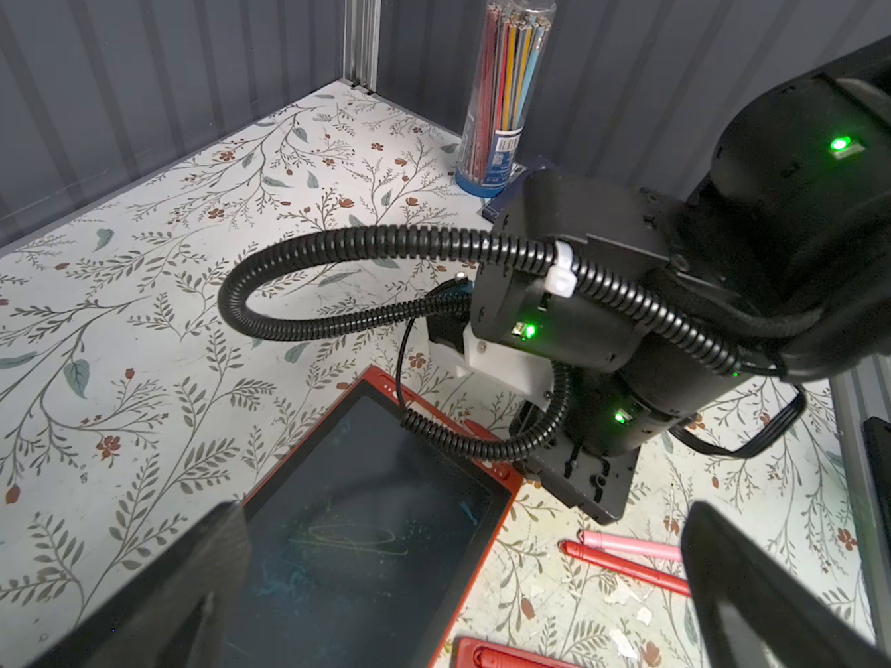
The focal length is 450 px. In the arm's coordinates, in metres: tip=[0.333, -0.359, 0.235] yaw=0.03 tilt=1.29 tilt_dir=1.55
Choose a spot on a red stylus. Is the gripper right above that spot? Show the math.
Red stylus: at (574, 548)
Spot straight below the gripper: below the picture
Error right in the picture: about 0.114 m
Error up in the picture: about 0.065 m
Picture right, in the arm's axes = (cos(yaw), sin(yaw)) = (cos(0.03), sin(0.03)) = (1.000, 0.030)
Picture up, in the arm's axes = (-sin(yaw), cos(yaw)) = (-0.030, 1.000)
Move = error right * picture right + error up * picture up = 0.114 * (1.000, 0.030) + 0.065 * (-0.030, 1.000) = (0.112, 0.068) m
Target = tip + move = (0.333, -0.359) + (0.112, 0.068) = (0.445, -0.291) m
Distance to move = sqrt(0.112^2 + 0.068^2) = 0.131 m
Lined up (within 0.02 m)? 0.131 >= 0.02, so no
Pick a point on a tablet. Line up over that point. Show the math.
Tablet: at (375, 518)
Spot straight below the gripper: below the picture
Error right in the picture: about -0.021 m
Error up in the picture: about 0.074 m
Picture right, in the arm's axes = (cos(yaw), sin(yaw)) = (cos(0.03), sin(0.03)) = (1.000, 0.030)
Picture up, in the arm's axes = (-sin(yaw), cos(yaw)) = (-0.030, 1.000)
Move = error right * picture right + error up * picture up = -0.021 * (1.000, 0.030) + 0.074 * (-0.030, 1.000) = (-0.023, 0.073) m
Target = tip + move = (0.333, -0.359) + (-0.023, 0.073) = (0.310, -0.286) m
Distance to move = sqrt((-0.023)^2 + 0.073^2) = 0.077 m
Lined up before the move (within 0.02 m)? 0.077 >= 0.02, so no
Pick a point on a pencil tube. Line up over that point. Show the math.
Pencil tube: at (516, 20)
Spot straight below the gripper: below the picture
Error right in the picture: about 0.059 m
Error up in the picture: about 0.426 m
Picture right, in the arm's axes = (cos(yaw), sin(yaw)) = (cos(0.03), sin(0.03)) = (1.000, 0.030)
Picture up, in the arm's axes = (-sin(yaw), cos(yaw)) = (-0.030, 1.000)
Move = error right * picture right + error up * picture up = 0.059 * (1.000, 0.030) + 0.426 * (-0.030, 1.000) = (0.046, 0.428) m
Target = tip + move = (0.333, -0.359) + (0.046, 0.428) = (0.379, 0.069) m
Distance to move = sqrt(0.046^2 + 0.428^2) = 0.430 m
Lined up before the move (within 0.02 m)? 0.430 >= 0.02, so no
